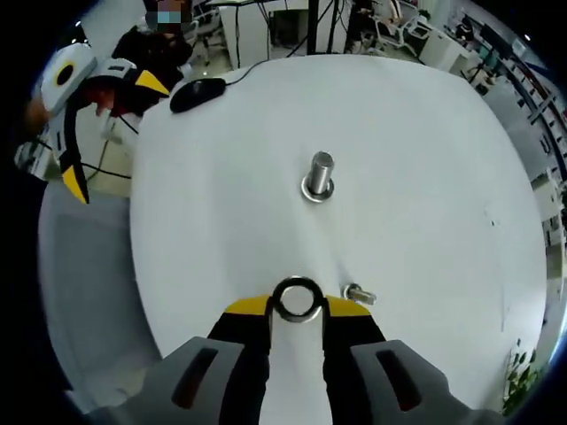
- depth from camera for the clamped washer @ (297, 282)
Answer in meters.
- 0.127 m
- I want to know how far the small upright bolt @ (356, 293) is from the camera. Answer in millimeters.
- 149 mm
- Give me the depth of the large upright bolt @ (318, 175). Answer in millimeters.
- 158 mm
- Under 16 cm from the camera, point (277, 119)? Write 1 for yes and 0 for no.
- 0
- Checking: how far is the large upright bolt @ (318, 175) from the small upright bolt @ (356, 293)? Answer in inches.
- 4.3 in
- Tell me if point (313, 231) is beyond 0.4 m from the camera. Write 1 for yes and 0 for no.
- 0
